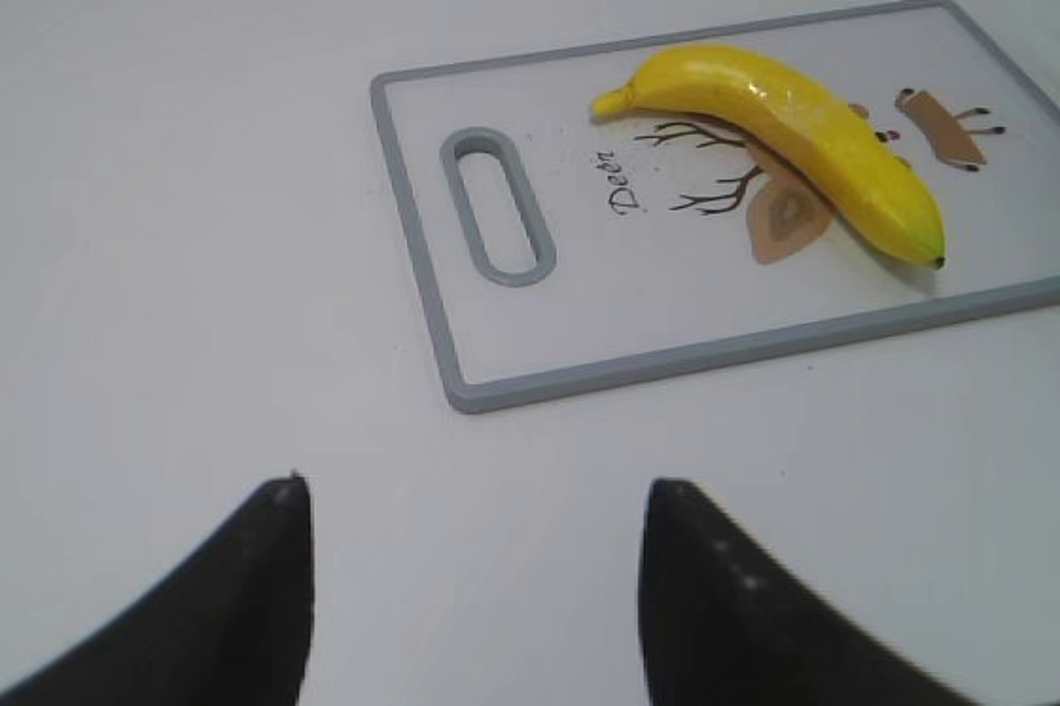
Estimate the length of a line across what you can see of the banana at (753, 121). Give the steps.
Real size ~ 16.0 cm
Edges: (640, 68), (935, 206)
Size in pixels = sqrt((935 - 640)**2 + (206 - 68)**2) = 326 px
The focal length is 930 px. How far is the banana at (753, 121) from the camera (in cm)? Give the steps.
Depth = focal length * real size / size in pixels = 930 * 16.0 / 326 = 45.6 cm
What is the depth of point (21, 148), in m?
0.495
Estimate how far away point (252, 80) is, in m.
0.531
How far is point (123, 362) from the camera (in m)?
0.410
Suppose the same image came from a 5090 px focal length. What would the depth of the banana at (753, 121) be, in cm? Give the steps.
Depth = focal length * real size / size in pixels = 5090 * 16.0 / 326 = 249.8 cm
